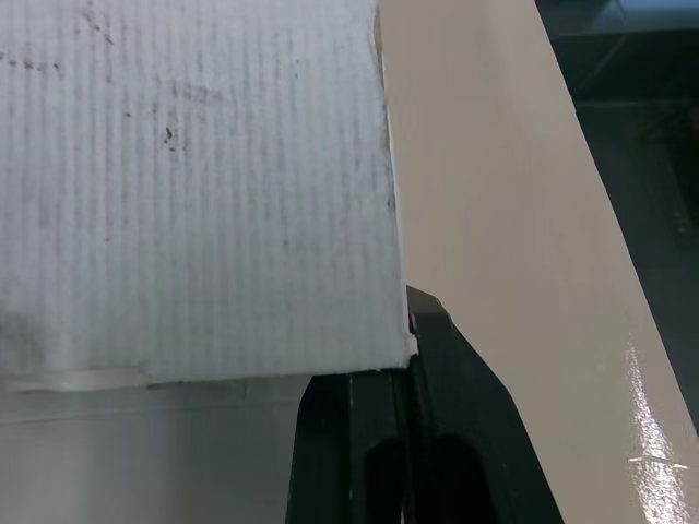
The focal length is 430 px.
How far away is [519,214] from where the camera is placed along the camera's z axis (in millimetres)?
153

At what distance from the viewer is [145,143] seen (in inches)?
2.37

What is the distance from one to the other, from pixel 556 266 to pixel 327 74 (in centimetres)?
11.7

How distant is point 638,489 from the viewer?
12.5 centimetres

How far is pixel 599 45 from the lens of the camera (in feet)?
2.648

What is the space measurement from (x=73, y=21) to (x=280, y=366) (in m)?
0.056

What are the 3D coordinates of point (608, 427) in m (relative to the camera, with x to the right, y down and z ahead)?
(0.079, 0.050, 0.130)

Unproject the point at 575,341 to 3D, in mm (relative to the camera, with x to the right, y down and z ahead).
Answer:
(73, 25, 139)

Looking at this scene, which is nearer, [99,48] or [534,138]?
[99,48]

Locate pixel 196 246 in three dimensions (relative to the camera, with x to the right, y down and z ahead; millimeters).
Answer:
(-21, -2, 59)

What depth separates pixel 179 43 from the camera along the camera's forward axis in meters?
0.061

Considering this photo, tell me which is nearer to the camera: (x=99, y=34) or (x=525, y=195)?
(x=99, y=34)

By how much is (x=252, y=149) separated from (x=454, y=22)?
0.514 ft

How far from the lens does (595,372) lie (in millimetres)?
136

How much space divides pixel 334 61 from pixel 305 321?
0.124ft

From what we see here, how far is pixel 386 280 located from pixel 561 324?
0.104 m

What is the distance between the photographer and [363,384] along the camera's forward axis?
0.198 ft

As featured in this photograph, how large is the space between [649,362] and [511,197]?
71mm

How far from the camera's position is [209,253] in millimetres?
59

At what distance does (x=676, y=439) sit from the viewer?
13.1 centimetres

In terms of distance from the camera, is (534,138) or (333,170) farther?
(534,138)
